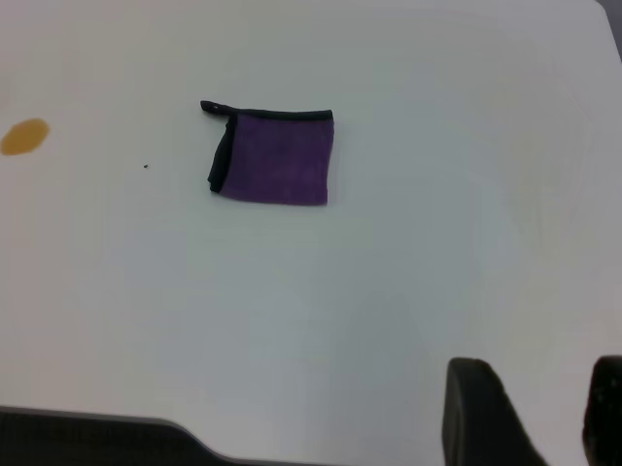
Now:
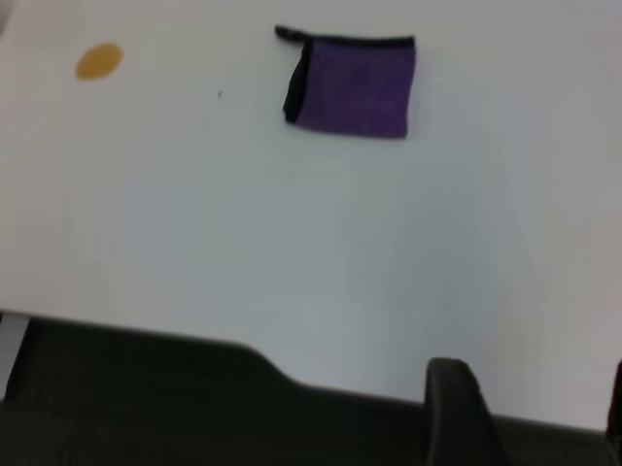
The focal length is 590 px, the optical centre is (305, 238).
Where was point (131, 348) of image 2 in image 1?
[48, 427]
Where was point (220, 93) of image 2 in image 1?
[145, 166]
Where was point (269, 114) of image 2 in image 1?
[194, 185]
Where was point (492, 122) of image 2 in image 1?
[406, 189]
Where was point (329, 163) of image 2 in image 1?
[254, 230]
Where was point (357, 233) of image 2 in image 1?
[282, 297]
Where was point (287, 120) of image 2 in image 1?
[212, 191]
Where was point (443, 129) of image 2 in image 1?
[362, 196]
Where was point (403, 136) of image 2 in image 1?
[323, 203]
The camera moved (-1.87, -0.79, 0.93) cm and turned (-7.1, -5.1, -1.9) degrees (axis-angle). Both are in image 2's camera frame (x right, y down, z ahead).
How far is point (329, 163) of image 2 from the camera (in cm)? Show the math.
Match in image 1: (254, 230)
Lens distortion: small
With the camera's turn undone = (254, 230) rotated by (7.1, 5.1, 1.9) degrees = (308, 156)
Parallax in x = 308 − 329 = -21 px
Pixels from centre = 308 − 305 = 3 px
Depth = (focal length × move right − pixels from centre × move ahead) ÷ parallax = (590 × (-1.87) − 3 × 0.93) ÷ (-21) = (-1103.3 − 2.79) ÷ (-21) = -1106.09 ÷ (-21) = 52.7 cm
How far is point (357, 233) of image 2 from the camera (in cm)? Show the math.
Match in image 1: (282, 297)
Lens distortion: small
With the camera's turn undone = (282, 297) rotated by (7.1, 5.1, 1.9) degrees = (334, 224)
Parallax in x = 334 − 357 = -23 px
Pixels from centre = 334 − 305 = 29 px
Depth = (focal length × move right − pixels from centre × move ahead) ÷ parallax = (590 × (-1.87) − 29 × 0.93) ÷ (-23) = (-1103.3 − 26.97) ÷ (-23) = -1130.27 ÷ (-23) = 49.1 cm
